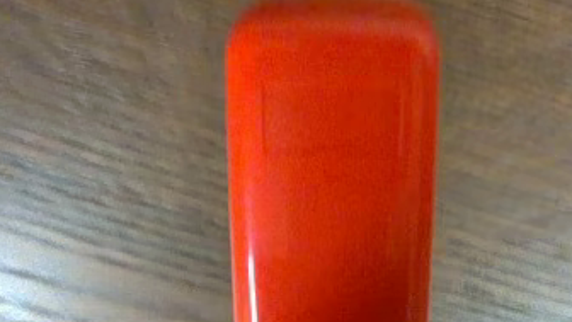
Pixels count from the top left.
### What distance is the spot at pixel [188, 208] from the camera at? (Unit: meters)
That's 0.11 m.

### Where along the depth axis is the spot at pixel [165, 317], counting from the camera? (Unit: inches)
Somewhere near 4 in.

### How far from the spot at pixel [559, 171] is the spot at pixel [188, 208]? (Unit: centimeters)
That's roughly 7 cm.

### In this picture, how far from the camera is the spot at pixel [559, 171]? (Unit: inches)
It's about 4 in away.

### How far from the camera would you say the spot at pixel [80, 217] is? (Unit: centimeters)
Its depth is about 11 cm.

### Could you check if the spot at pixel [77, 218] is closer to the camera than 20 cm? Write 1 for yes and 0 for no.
1

